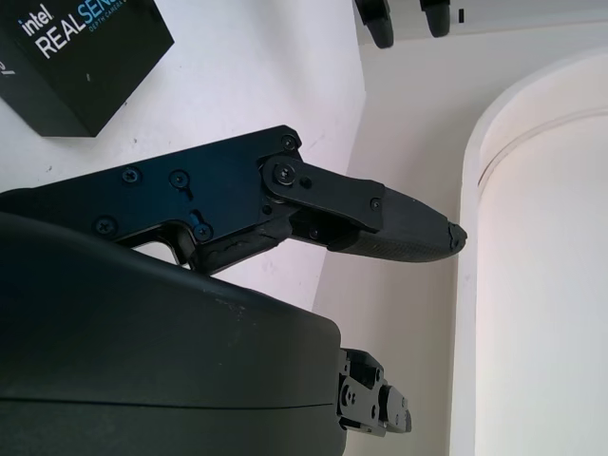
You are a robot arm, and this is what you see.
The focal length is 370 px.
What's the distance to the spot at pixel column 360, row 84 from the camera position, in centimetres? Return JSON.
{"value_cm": 83}
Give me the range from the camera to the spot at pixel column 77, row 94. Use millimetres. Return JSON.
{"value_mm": 187}
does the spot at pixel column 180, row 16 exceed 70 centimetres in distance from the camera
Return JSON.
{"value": false}
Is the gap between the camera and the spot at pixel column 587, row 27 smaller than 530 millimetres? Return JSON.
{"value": false}
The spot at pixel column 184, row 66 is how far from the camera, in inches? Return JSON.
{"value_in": 12}
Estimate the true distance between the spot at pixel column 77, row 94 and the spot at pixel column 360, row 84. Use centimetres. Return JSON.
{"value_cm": 73}
